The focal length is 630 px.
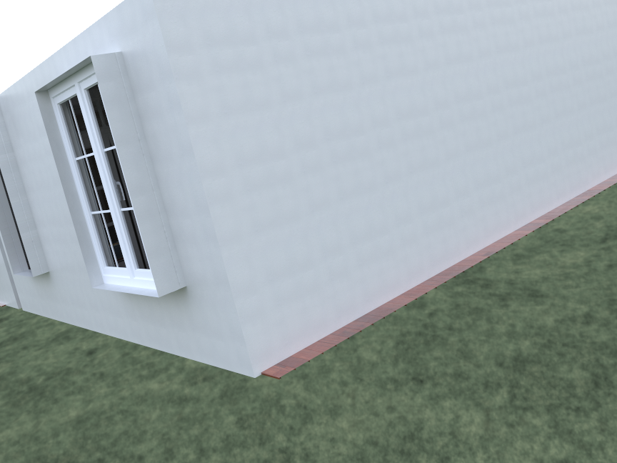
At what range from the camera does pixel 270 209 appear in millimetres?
5008

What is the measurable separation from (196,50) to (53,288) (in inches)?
193

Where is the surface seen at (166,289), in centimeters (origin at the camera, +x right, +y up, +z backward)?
(-116, -47, -520)

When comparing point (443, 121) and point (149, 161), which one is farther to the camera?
point (443, 121)

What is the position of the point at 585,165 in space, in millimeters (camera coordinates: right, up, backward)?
(3568, 851, -8133)

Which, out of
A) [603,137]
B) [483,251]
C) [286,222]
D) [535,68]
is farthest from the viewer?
[603,137]

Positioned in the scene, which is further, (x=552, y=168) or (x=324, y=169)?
(x=552, y=168)

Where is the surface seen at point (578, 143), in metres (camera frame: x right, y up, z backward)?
(3.45, 1.12, -8.04)

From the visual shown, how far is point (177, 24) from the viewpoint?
4.51m

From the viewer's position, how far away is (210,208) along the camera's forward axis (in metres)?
4.67

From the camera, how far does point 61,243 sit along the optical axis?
7505mm

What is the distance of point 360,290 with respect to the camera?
5.60 metres

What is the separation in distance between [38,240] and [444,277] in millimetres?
5199

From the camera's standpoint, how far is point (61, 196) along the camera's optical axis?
277 inches

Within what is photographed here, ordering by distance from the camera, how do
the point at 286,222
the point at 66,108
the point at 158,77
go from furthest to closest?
the point at 66,108 > the point at 286,222 > the point at 158,77

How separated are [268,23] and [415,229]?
94.3 inches

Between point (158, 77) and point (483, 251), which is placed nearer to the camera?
point (158, 77)

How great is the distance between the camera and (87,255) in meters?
6.30

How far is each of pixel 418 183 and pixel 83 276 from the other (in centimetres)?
393

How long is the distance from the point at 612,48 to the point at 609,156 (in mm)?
1580

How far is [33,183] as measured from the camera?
7678 millimetres

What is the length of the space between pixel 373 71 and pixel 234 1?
1.55 m

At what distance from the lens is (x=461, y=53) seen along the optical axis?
6.60m
